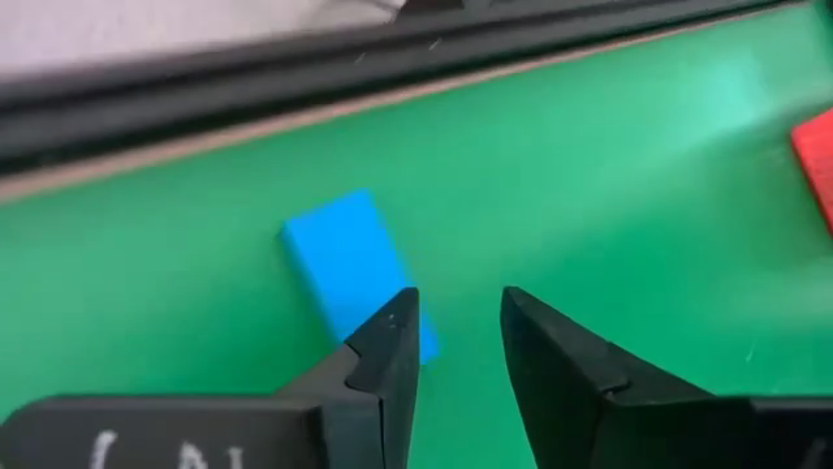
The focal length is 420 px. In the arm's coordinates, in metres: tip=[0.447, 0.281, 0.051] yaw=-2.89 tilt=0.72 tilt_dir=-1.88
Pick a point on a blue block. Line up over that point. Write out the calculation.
Blue block: at (348, 265)
Where the gripper would land: (407, 319)
Gap right in the image ≈ -0.023 m
Gap up in the image ≈ 0.015 m
Image right, in the arm's axes = (cos(yaw), sin(yaw)) = (cos(-2.89), sin(-2.89)) = (-0.969, -0.249)
Image up, in the arm's axes = (-sin(yaw), cos(yaw)) = (0.249, -0.969)
Move = gap right × image right + gap up × image up = -0.023 × (-0.969, -0.249) + 0.015 × (0.249, -0.969) = (0.026, -0.009) m
Target = tip + move = (0.447, 0.281) + (0.026, -0.009) = (0.473, 0.272) m
Distance to move = √(0.026² + (-0.009)²) = 0.028 m
Lined up before moving (within 0.02 m)? 0.028 ≥ 0.02, so no
